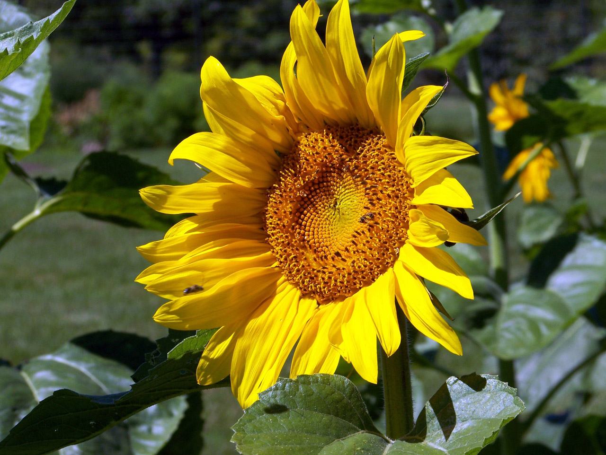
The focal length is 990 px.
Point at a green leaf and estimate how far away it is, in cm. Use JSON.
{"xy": [112, 192], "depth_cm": 74.0}
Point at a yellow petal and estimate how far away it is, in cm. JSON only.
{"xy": [221, 301], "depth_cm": 56.3}
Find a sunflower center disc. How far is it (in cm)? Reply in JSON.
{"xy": [338, 211], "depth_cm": 61.0}
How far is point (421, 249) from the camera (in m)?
0.54
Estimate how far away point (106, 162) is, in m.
0.73
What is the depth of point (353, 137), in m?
0.59
